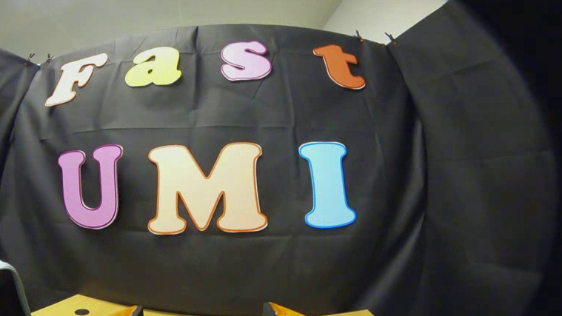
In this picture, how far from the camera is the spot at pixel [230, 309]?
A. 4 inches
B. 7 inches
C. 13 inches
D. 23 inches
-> D
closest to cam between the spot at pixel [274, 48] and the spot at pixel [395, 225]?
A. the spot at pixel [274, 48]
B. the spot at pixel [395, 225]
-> B
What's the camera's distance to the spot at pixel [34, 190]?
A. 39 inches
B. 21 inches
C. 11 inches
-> B
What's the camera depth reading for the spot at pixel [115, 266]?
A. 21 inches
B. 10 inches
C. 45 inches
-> A
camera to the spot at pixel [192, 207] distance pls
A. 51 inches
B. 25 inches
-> B
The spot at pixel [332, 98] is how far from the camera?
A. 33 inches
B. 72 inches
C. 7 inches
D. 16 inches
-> A
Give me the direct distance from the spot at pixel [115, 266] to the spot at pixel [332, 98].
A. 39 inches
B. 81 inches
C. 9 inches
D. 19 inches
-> A
